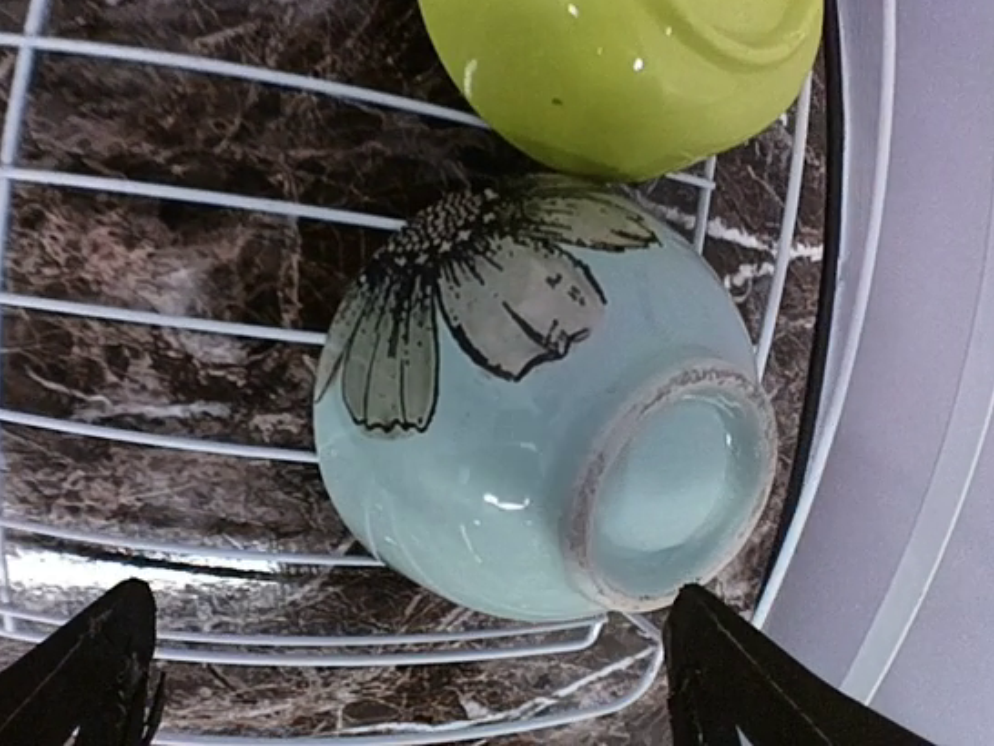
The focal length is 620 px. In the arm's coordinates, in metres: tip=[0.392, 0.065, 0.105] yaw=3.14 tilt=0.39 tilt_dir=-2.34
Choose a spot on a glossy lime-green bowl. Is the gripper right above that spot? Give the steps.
Glossy lime-green bowl: at (627, 19)
Spot straight below the gripper: (362, 519)
Gap right in the image ≈ 0.052 m
Gap up in the image ≈ 0.105 m
Image right, in the arm's axes = (cos(yaw), sin(yaw)) = (cos(3.14), sin(3.14)) = (-1.000, 0.002)
Image up, in the arm's axes = (-sin(yaw), cos(yaw)) = (-0.002, -1.000)
Move = gap right × image right + gap up × image up = 0.052 × (-1.000, 0.002) + 0.105 × (-0.002, -1.000) = (-0.052, -0.105) m
Target = tip + move = (0.392, 0.065) + (-0.052, -0.105) = (0.340, -0.040) m
Distance to move = √((-0.052)² + (-0.105)²) = 0.117 m
Lined up (within 0.02 m)? 0.117 ≥ 0.02, so no
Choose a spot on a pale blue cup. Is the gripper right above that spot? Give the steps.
Pale blue cup: at (545, 419)
Spot straight below the gripper: (362, 519)
Gap right in the image ≈ 0.028 m
Gap up in the image ≈ 0.030 m
Image right, in the arm's axes = (cos(yaw), sin(yaw)) = (cos(3.14), sin(3.14)) = (-1.000, 0.002)
Image up, in the arm's axes = (-sin(yaw), cos(yaw)) = (-0.002, -1.000)
Move = gap right × image right + gap up × image up = 0.028 × (-1.000, 0.002) + 0.030 × (-0.002, -1.000) = (-0.028, -0.030) m
Target = tip + move = (0.392, 0.065) + (-0.028, -0.030) = (0.364, 0.035) m
Distance to move = √((-0.028)² + (-0.030)²) = 0.041 m
Lined up (within 0.02 m)? 0.041 ≥ 0.02, so no
